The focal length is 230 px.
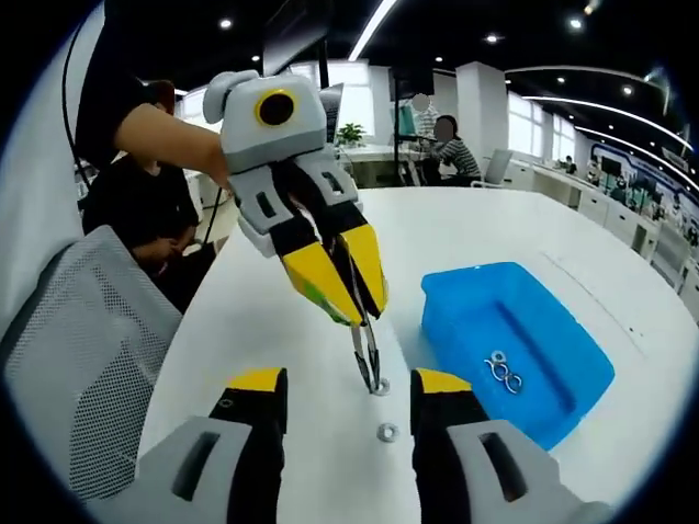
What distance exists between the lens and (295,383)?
6.37 inches

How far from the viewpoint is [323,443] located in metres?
0.12

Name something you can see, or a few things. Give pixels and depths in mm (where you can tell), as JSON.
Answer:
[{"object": "slim silver metal tweezers", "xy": [365, 348]}, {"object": "small steel ring washer", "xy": [382, 387]}, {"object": "white table", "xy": [273, 327], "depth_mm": 217}, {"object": "shallow blue plastic container", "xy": [549, 327]}]

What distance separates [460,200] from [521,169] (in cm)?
267.8

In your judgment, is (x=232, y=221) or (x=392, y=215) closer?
(x=392, y=215)

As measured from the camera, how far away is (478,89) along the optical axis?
263.1 centimetres

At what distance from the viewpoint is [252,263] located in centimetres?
32.6

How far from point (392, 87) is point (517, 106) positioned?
411.2cm

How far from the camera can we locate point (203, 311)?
0.23 m

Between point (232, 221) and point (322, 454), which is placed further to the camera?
point (232, 221)

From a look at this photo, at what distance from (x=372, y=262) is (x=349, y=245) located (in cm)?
1.5

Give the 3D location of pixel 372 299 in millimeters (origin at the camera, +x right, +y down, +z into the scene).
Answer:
(11, 18, 108)

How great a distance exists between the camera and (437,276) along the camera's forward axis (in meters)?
0.19

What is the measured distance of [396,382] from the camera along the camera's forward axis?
0.16 metres

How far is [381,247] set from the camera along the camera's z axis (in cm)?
35.0

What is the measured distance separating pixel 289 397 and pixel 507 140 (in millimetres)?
4817

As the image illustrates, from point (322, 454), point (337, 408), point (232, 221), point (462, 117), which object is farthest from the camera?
point (462, 117)

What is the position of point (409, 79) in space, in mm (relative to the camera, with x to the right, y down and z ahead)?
(454, -1397, 1320)
